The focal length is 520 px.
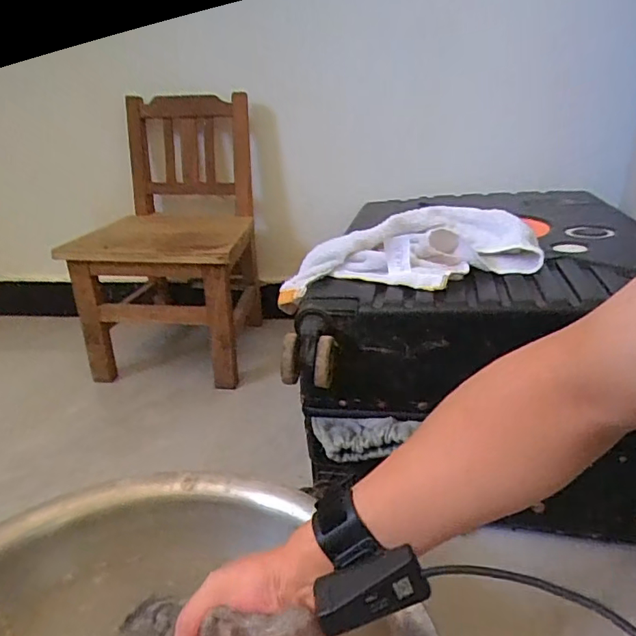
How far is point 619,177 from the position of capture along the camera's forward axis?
3.359 ft

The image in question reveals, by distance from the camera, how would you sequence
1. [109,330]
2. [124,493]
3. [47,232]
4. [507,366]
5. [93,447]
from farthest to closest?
1. [47,232]
2. [109,330]
3. [93,447]
4. [124,493]
5. [507,366]

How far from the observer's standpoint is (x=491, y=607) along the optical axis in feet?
1.746

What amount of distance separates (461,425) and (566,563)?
0.363 meters

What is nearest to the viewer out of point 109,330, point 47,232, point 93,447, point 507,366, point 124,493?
point 507,366

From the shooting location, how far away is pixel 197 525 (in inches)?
21.13

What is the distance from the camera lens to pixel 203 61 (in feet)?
3.297

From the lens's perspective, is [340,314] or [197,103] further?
[197,103]

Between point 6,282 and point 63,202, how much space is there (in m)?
0.283

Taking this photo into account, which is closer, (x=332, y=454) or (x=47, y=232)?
(x=332, y=454)

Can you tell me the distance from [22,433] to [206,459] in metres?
0.342

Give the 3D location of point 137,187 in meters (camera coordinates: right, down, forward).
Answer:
(-0.399, -0.290, 1.154)

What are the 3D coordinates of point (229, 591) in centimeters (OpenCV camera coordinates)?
(-6.2, 19.3, 36.7)

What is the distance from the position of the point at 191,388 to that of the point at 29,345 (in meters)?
0.623

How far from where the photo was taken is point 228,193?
42.79 inches

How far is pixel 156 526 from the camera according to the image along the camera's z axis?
0.539 metres

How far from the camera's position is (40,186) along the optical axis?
118.2cm

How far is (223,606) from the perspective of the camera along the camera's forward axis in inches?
14.27

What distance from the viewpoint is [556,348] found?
0.322 m

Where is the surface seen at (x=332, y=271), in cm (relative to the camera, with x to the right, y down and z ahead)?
(1.8, -5.7, 63.2)

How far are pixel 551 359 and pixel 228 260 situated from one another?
62.6cm

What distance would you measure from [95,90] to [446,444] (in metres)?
1.050

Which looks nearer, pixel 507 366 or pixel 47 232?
pixel 507 366
